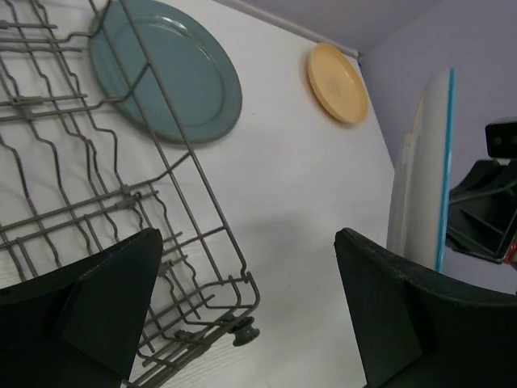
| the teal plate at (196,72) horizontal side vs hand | Left. |
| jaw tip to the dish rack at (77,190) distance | 25.4 cm. |
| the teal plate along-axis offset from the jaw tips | 35.8 cm. |
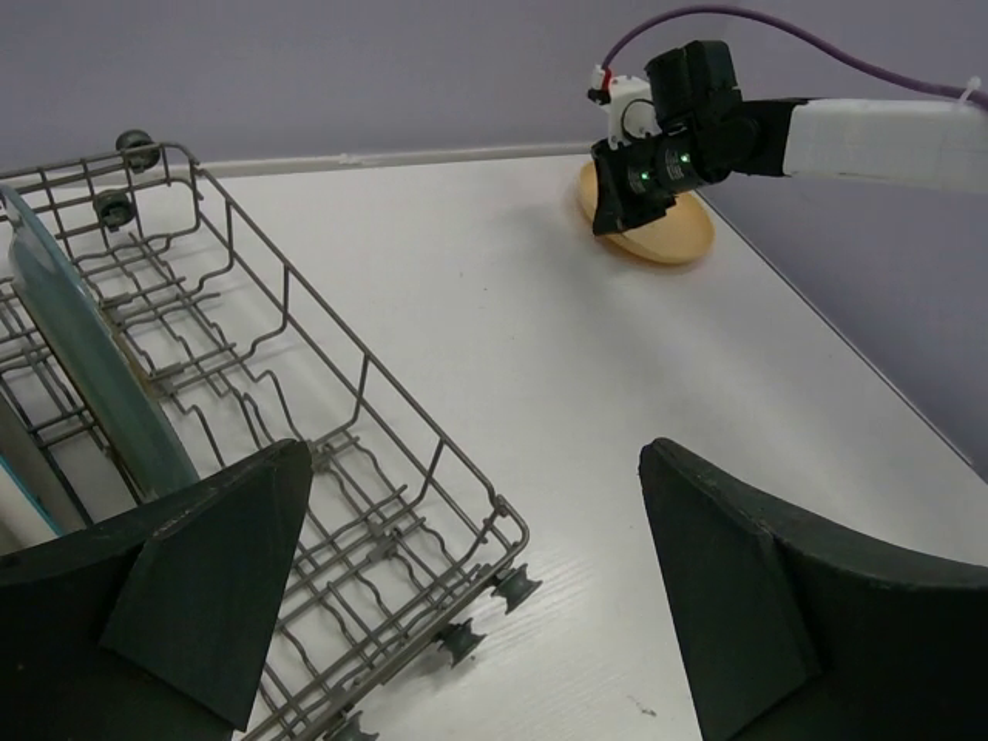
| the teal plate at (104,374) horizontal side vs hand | Left. |
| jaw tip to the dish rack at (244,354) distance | 40.3 cm. |
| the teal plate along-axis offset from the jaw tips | 8.9 cm. |
